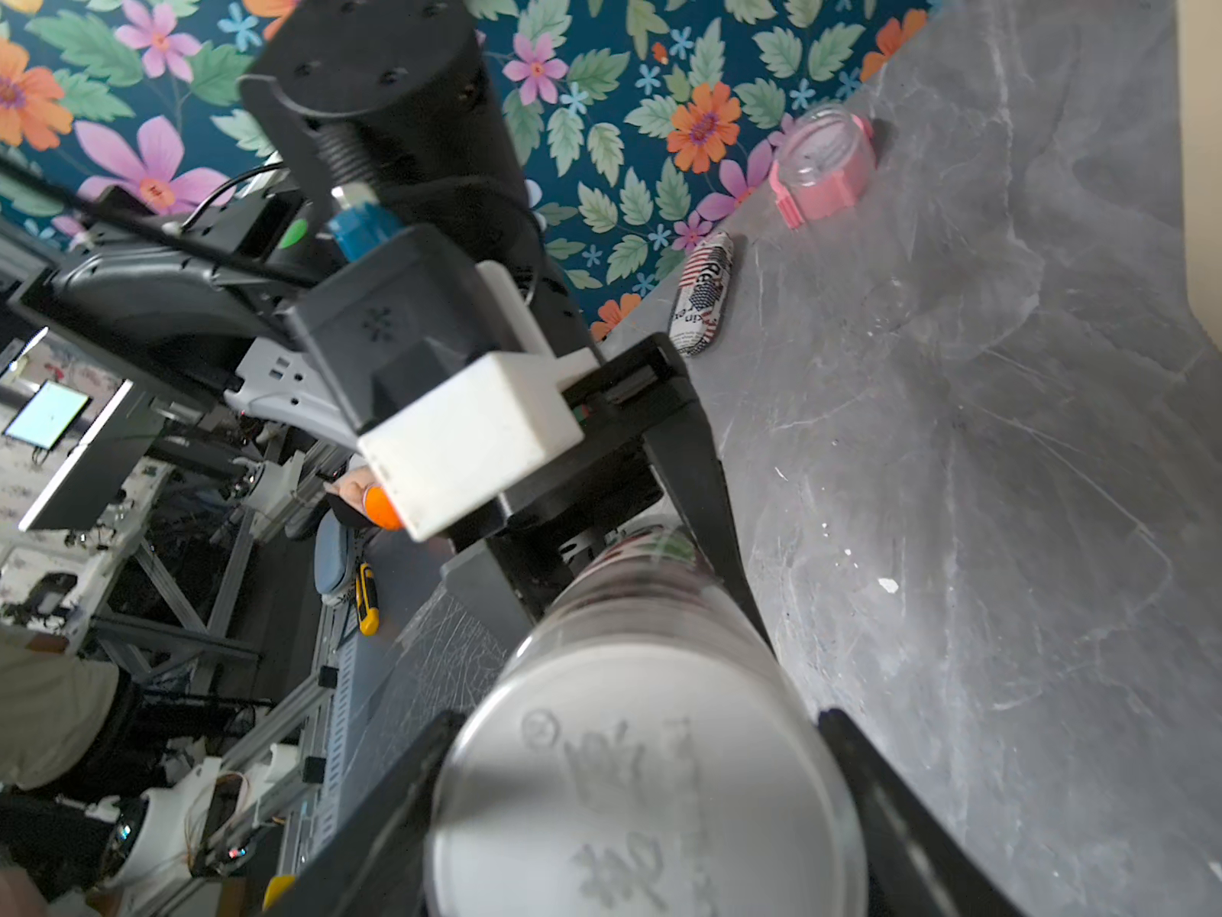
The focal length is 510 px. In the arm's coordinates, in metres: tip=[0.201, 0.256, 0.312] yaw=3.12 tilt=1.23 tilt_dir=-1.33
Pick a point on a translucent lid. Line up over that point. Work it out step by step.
Translucent lid: pixel (641, 794)
Where the gripper would land: (627, 739)
Offset right in the picture ≈ 0.015 m
Offset up in the picture ≈ -0.012 m
Picture right, in the arm's axes = (cos(yaw), sin(yaw)) = (cos(3.12), sin(3.12)) = (-1.000, 0.022)
Picture up, in the arm's axes = (-sin(yaw), cos(yaw)) = (-0.022, -1.000)
Move = offset right × picture right + offset up × picture up = 0.015 × (-1.000, 0.022) + (-0.012) × (-0.022, -1.000) = (-0.015, 0.012) m
New position = tip + move = (0.201, 0.256) + (-0.015, 0.012) = (0.186, 0.268) m
Length of the move = √((-0.015)² + 0.012²) = 0.019 m
Lined up already (within 0.02 m)? 0.019 < 0.02, so yes
